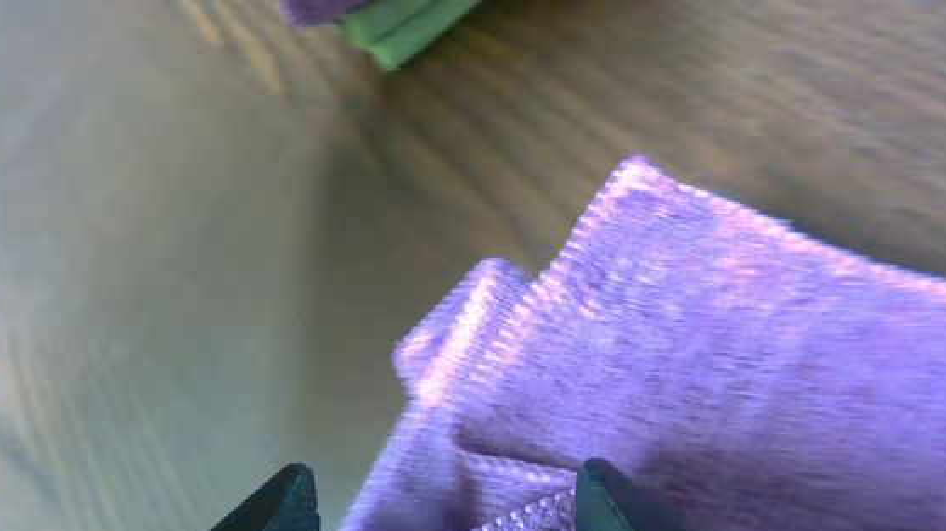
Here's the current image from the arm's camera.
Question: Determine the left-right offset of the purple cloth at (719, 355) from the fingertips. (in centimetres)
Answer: Right: 7 centimetres.

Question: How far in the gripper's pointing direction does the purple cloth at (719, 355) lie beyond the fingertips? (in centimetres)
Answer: 5 centimetres.

